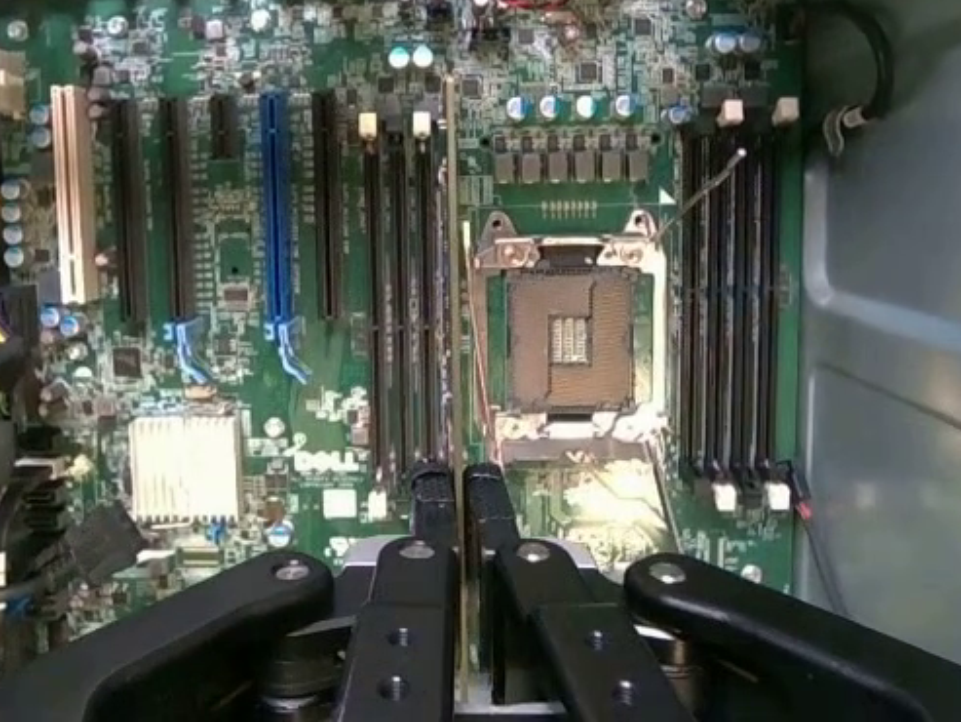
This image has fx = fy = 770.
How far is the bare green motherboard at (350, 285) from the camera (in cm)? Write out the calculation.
Real size ≈ 30.5 cm
Edge pixels: (43, 303), (798, 259)
Size in pixels = √((798 − 43)² + (303 − 259)²) = 756 px
Distance from the camera = focal length × real size ÷ size in pixels = 770 × 30.5 ÷ 756 = 31.1 cm
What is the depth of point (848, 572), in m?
0.269
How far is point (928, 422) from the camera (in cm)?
22.5
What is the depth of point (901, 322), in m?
0.239
